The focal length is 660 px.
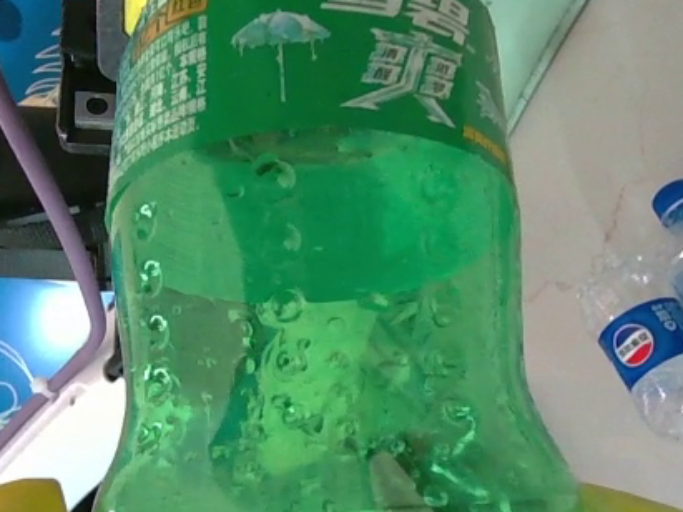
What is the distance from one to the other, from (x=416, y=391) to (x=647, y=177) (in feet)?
1.649

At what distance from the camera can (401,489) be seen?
0.231ft

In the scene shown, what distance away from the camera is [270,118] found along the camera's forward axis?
0.252ft

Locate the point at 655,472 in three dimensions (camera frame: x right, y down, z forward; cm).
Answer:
(21.3, 14.8, 45.1)

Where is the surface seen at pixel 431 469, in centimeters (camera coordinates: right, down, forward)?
(1.0, 2.3, 7.2)

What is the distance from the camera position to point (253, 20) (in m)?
0.082

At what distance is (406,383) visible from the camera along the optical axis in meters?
0.072

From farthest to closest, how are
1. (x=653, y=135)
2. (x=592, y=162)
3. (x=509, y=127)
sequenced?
1. (x=509, y=127)
2. (x=592, y=162)
3. (x=653, y=135)

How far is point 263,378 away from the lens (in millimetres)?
72

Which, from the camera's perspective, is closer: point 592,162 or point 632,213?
point 632,213

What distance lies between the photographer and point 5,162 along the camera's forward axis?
0.769ft

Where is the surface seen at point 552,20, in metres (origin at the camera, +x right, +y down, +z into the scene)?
(0.191, -0.213, 0.612)

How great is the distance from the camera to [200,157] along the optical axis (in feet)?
0.255

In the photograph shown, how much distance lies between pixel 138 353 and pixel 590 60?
1.973 feet

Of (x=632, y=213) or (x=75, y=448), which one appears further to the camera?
(x=632, y=213)

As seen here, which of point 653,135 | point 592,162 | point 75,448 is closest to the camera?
point 75,448

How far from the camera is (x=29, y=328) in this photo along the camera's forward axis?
66.6 cm

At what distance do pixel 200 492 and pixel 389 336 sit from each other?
2.7cm

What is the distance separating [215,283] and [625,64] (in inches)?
22.37

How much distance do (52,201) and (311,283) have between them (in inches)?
7.54

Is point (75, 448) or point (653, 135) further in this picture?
point (653, 135)

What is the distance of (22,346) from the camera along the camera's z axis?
66.9cm
